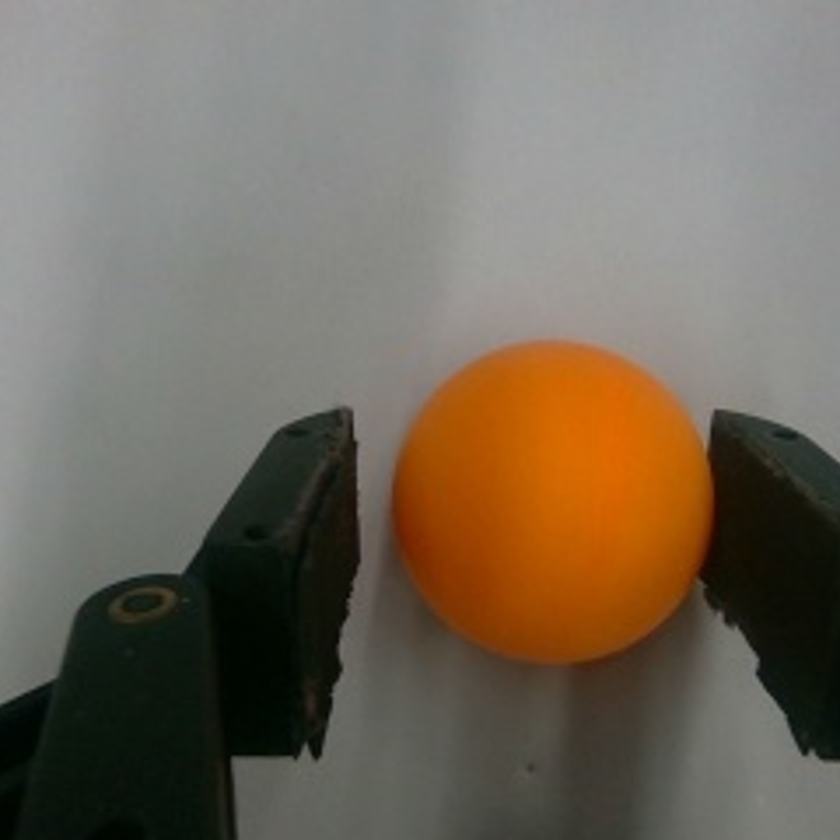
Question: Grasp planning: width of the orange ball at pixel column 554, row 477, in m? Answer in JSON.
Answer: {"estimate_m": 0.035}

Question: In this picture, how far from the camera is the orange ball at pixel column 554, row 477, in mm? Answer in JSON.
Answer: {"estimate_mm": 87}

